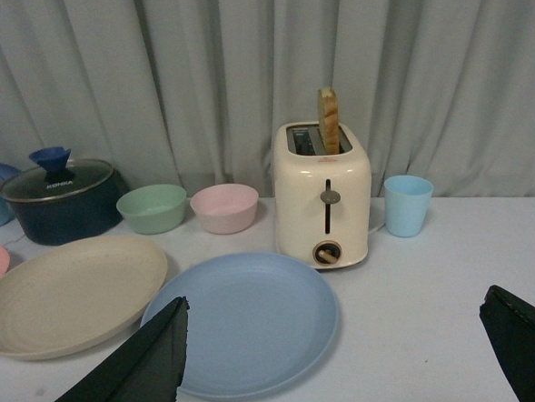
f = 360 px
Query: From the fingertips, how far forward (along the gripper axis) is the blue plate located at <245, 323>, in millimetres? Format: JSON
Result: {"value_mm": 234}
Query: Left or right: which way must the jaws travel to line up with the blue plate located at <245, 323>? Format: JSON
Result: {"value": "left"}
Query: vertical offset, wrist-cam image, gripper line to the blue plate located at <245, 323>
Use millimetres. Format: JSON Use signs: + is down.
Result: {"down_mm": 254}
